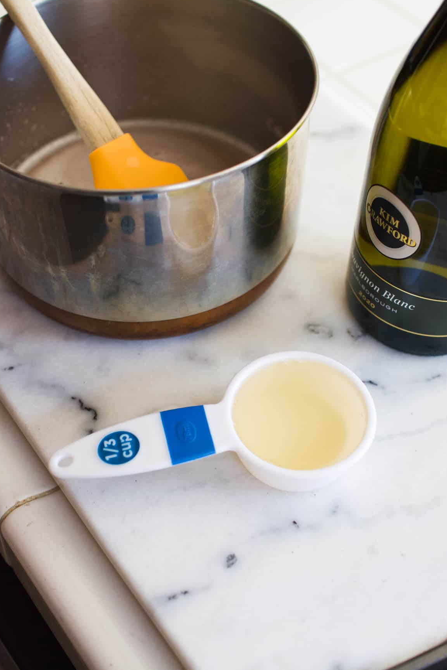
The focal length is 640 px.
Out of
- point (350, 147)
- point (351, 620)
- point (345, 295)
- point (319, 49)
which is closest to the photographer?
point (351, 620)

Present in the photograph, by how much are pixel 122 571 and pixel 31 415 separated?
13 centimetres

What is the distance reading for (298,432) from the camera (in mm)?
412

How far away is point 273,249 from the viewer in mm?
458

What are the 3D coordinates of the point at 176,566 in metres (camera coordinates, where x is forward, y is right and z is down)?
(0.38, -0.03, 0.14)

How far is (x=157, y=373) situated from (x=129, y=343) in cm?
4

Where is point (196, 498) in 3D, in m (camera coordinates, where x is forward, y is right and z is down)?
(0.40, -0.02, 0.10)

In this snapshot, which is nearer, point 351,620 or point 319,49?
point 351,620

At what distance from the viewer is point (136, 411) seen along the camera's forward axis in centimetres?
44

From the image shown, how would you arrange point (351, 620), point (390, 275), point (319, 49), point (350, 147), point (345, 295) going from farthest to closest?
point (319, 49) > point (350, 147) > point (345, 295) > point (390, 275) > point (351, 620)

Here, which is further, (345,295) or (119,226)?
(345,295)

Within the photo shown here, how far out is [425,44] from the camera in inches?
16.7

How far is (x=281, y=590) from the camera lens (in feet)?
1.21

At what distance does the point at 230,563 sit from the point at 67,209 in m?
0.23

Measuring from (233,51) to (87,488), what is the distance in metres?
0.40

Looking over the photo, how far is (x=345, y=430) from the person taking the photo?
1.36 ft

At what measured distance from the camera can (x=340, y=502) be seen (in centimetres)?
41

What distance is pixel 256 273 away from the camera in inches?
17.9

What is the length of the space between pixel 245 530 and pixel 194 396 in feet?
0.33

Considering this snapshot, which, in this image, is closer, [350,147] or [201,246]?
[201,246]

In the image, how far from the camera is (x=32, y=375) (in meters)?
0.46

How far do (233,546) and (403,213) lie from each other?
23cm

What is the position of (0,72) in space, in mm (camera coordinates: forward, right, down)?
(534, -185, -219)
